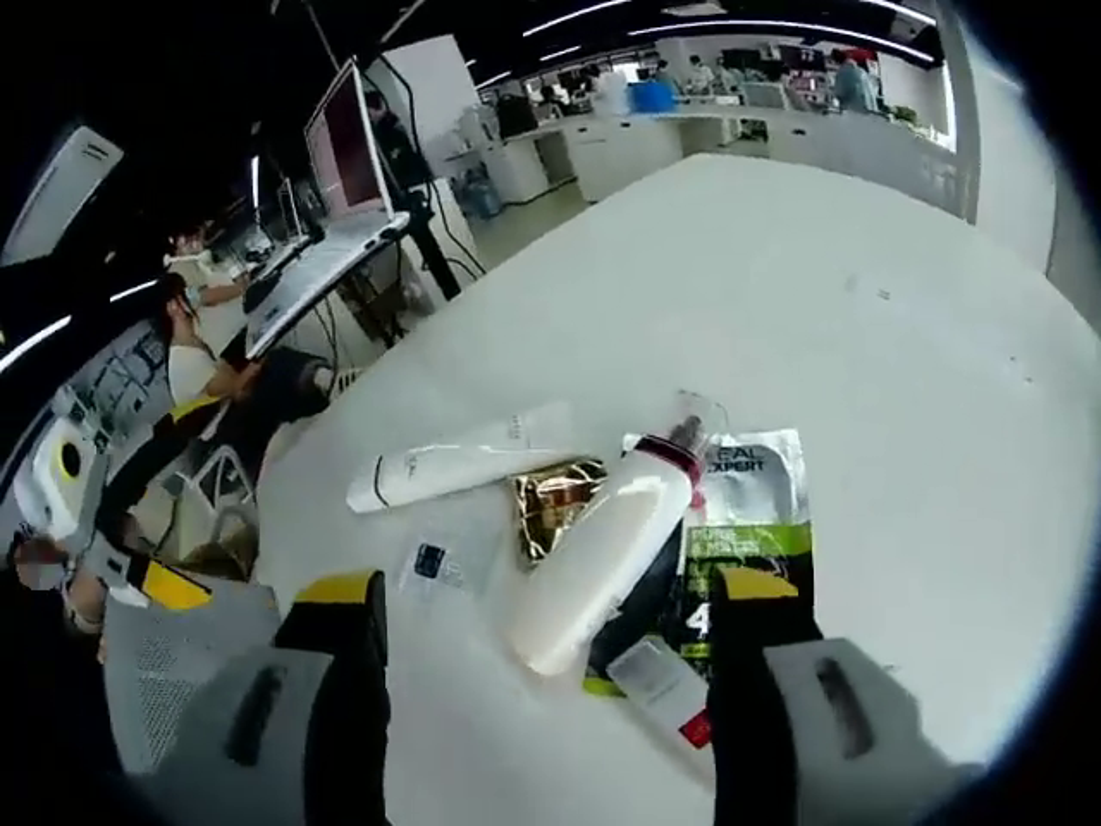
Query: Would the white bottle at column 575, row 592 need a longer hook than the white tube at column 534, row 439 to pull it in to the camera?
Result: no
Query: After rotating the image 180 degrees, would the white bottle at column 575, row 592 be shown lower than the white tube?
Result: no
Query: If I tell someone to run a cable straight from the camera to one object, which needs less cable, the white tube or the white bottle at column 575, row 592?
Result: the white bottle
